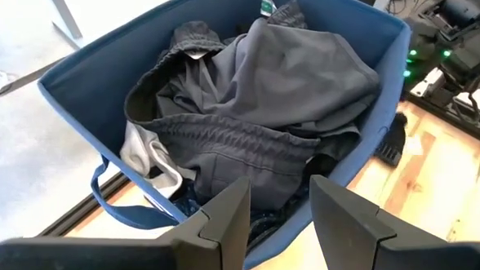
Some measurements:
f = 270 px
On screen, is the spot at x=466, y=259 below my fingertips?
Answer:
yes
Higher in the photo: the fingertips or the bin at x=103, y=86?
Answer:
the bin at x=103, y=86
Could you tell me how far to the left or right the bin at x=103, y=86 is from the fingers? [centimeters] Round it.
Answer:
19 centimeters to the left
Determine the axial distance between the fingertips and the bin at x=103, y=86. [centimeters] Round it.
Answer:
23 centimeters
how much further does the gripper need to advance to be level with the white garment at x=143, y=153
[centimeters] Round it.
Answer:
18 centimeters
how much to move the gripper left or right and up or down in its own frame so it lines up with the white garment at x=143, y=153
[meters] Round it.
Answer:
0.14 meters to the left / 0.06 meters down
